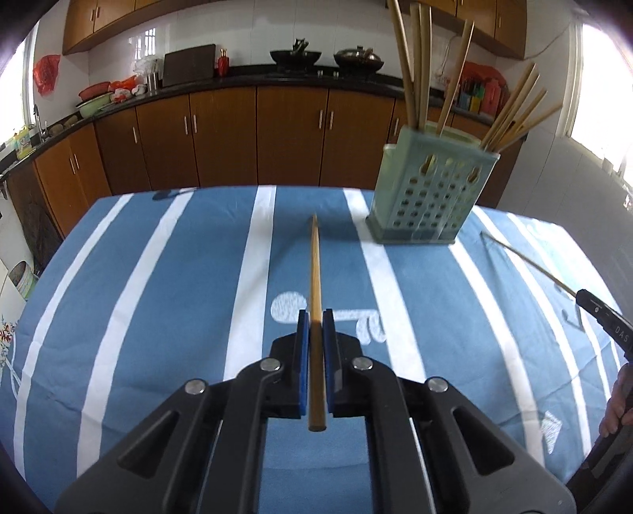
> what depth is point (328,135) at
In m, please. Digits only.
1.226
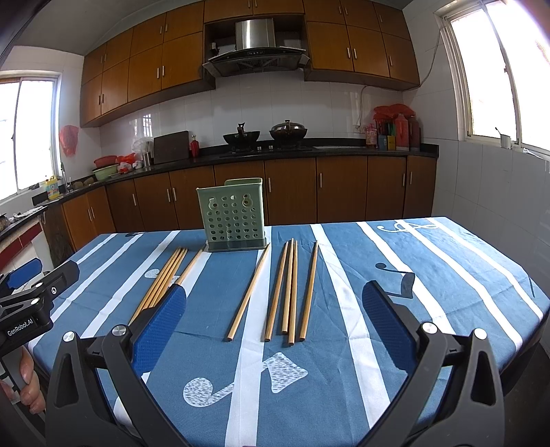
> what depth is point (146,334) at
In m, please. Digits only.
0.065
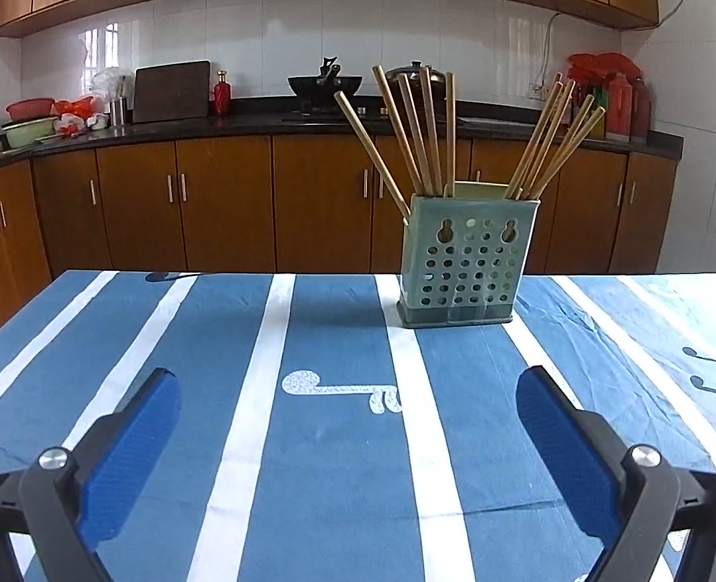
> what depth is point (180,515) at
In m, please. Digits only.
0.209
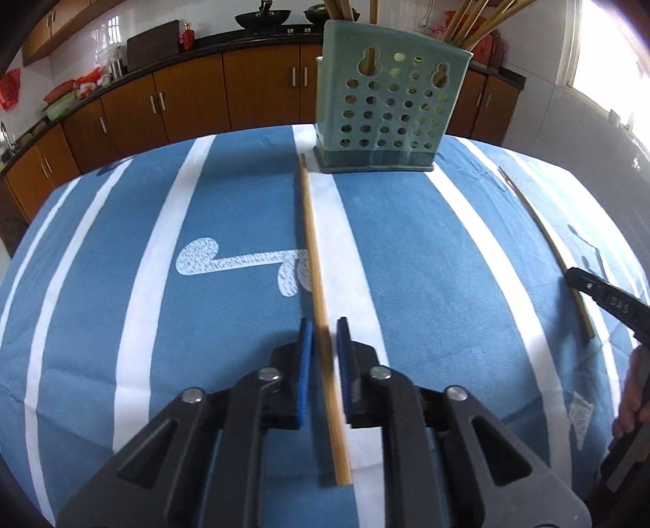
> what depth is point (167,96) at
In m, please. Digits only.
0.864
